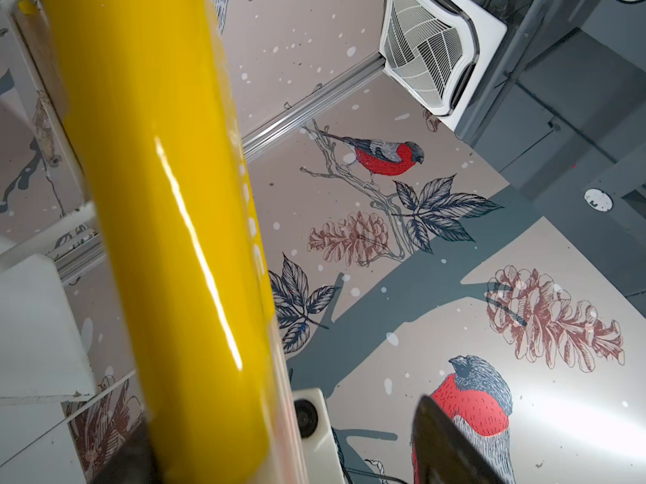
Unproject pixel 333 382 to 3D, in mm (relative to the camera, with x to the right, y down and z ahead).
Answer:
(16, 237, 680)

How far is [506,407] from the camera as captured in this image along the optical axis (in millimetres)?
671

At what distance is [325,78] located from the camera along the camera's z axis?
0.842 metres

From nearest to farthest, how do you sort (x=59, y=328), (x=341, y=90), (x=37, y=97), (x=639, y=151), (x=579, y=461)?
(x=37, y=97)
(x=59, y=328)
(x=579, y=461)
(x=341, y=90)
(x=639, y=151)

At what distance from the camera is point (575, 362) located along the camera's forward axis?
27.19 inches

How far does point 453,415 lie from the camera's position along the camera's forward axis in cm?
66.6

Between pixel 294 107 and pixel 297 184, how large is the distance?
185mm

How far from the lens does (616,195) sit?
2102 millimetres

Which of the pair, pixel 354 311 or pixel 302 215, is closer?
pixel 354 311

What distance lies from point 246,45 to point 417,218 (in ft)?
1.537

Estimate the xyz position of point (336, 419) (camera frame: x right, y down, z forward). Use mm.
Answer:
(21, 290, 664)

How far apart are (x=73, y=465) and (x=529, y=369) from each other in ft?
2.552

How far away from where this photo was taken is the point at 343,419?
664 mm

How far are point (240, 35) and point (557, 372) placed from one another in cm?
79.4

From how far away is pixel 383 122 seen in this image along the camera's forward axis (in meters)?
0.846

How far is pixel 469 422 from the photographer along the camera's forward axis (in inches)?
26.13

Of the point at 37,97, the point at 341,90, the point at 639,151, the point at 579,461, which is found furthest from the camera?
the point at 639,151

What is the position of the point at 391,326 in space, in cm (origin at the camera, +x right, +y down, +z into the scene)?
(12.6, 14.6, 70.5)

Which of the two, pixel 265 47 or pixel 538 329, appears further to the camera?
pixel 538 329

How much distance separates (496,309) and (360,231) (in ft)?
0.941

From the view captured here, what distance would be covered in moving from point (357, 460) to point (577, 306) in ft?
1.576

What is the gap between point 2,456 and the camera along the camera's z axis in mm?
455

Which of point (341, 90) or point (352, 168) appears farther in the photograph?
point (341, 90)
